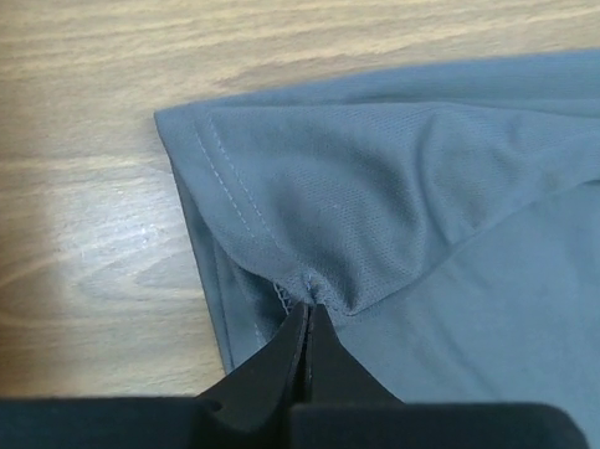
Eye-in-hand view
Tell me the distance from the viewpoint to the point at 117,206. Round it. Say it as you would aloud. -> Twenty centimetres.
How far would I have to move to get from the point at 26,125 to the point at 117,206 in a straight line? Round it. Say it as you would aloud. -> Five centimetres.
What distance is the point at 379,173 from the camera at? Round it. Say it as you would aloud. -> Twenty centimetres.
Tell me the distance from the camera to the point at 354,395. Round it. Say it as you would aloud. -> Eight centimetres.
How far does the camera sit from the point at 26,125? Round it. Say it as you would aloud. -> Twenty centimetres.
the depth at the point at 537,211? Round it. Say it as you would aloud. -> Twenty-two centimetres.
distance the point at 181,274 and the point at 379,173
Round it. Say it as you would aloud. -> Nine centimetres.
